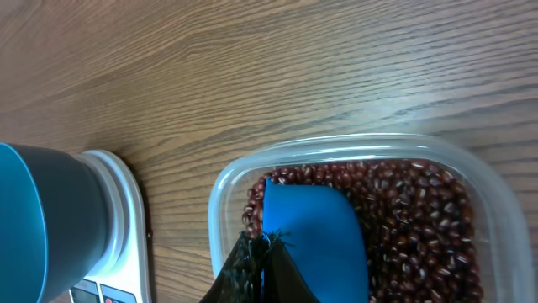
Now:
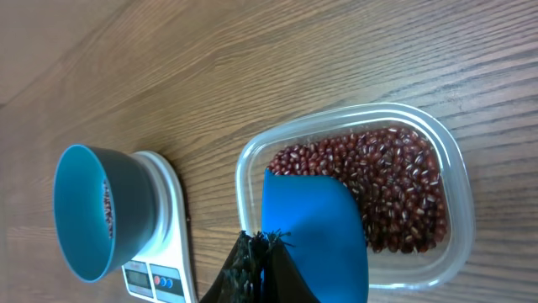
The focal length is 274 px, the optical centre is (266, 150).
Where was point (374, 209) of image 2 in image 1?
[381, 256]
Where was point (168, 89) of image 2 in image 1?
[130, 76]
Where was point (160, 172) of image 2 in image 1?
[116, 178]
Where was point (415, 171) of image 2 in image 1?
[444, 221]
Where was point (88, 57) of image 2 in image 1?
[32, 26]
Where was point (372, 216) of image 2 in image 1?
[379, 264]
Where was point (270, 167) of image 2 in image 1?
[253, 194]
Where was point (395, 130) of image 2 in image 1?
[421, 165]
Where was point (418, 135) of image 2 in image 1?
[452, 177]
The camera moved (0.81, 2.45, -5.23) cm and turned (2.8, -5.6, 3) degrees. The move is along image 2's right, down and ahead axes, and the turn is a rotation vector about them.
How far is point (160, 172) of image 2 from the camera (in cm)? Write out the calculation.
Match in image 1: (116, 178)
Lens distortion: small
Corrected for the turn = (116, 178) rotated by (-2.8, 5.6, -3) degrees = (150, 197)
Disparity in y = 197 − 172 = 25 px
Pixels from centre = 197 − 150 = 47 px
Depth = (focal length × move down − pixels from centre × move ahead) ÷ disparity = (274 × 2.45 − 47 × (-5.23)) ÷ 25 = (671.3 − (-245.81)) ÷ 25 = 917.11 ÷ 25 = 36.7 cm
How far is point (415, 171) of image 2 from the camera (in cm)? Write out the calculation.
Match in image 1: (444, 221)
Lens distortion: small
Corrected for the turn = (444, 221) rotated by (-2.8, 5.6, -3) degrees = (492, 230)
Disparity in x = 492 − 415 = 77 px
Pixels from centre = 492 − 266 = 226 px
Depth = (focal length × move right − pixels from centre × move ahead) ÷ disparity = (274 × 0.81 − 226 × (-5.23)) ÷ 77 = (221.94 − (-1181.98)) ÷ 77 = 1403.92 ÷ 77 = 18.2 cm
